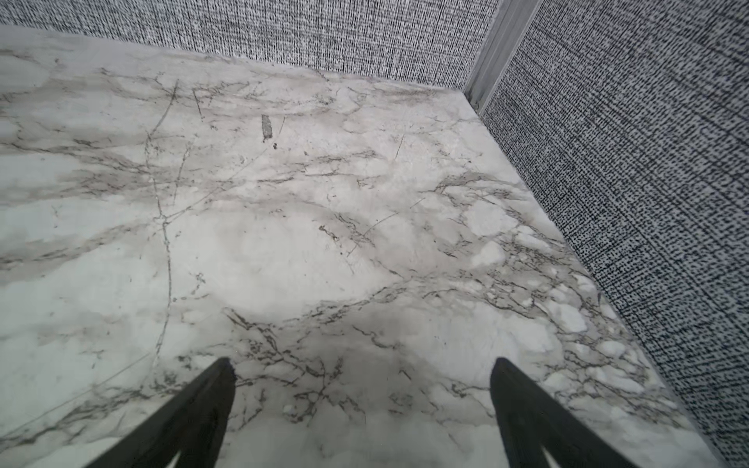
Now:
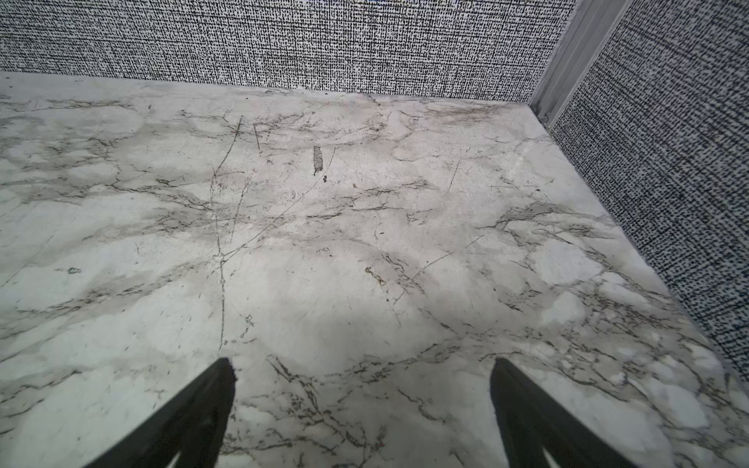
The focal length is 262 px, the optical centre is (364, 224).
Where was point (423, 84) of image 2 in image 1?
[370, 65]
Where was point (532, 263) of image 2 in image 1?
[464, 220]
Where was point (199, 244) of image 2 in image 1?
[136, 206]
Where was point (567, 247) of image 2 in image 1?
[491, 207]
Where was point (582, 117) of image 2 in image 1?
[504, 104]
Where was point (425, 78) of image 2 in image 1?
[371, 60]
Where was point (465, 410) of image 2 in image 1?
[412, 337]
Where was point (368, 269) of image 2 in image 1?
[321, 227]
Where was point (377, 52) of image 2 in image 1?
[324, 28]
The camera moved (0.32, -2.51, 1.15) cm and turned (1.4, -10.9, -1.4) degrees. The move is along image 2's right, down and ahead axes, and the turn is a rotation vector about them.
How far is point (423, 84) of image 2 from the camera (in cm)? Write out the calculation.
In image 1: (370, 65)
Lens distortion: small, but non-square pixels can throw off triangulation
Estimated depth ≈ 40.9 cm
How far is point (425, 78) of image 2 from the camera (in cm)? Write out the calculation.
In image 1: (371, 60)
Lens distortion: small, but non-square pixels can throw off triangulation
Estimated depth ≈ 40.4 cm
